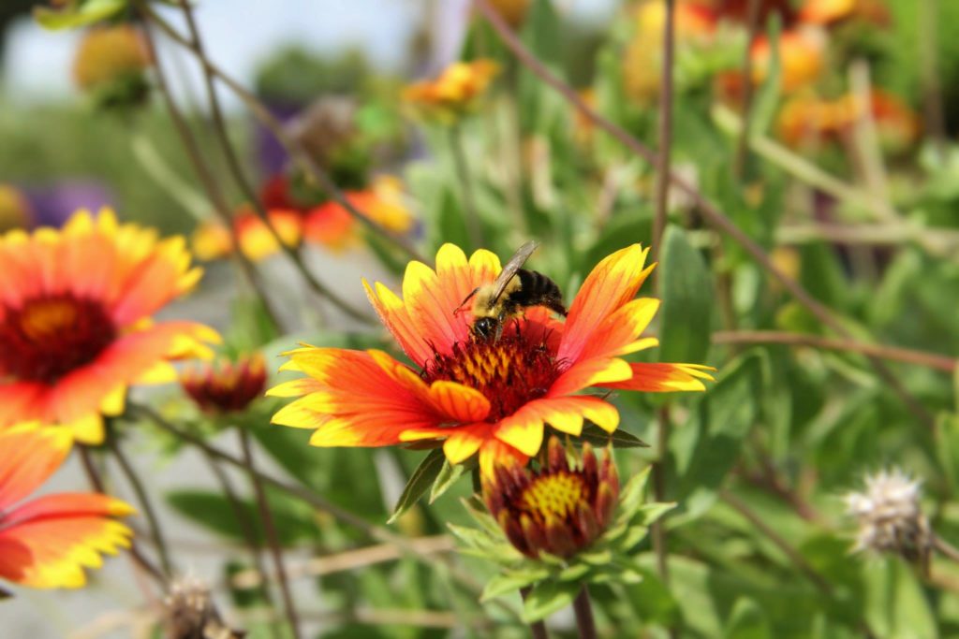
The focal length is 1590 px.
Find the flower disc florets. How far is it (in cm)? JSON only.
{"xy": [500, 370], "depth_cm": 23.9}
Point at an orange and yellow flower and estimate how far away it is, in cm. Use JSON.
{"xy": [482, 370], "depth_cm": 23.8}
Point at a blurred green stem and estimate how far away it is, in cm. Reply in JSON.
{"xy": [325, 508], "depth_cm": 28.6}
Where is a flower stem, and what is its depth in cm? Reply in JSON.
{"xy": [143, 503], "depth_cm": 30.6}
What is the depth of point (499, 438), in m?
0.214
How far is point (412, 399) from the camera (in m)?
0.224
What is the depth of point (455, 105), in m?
0.385
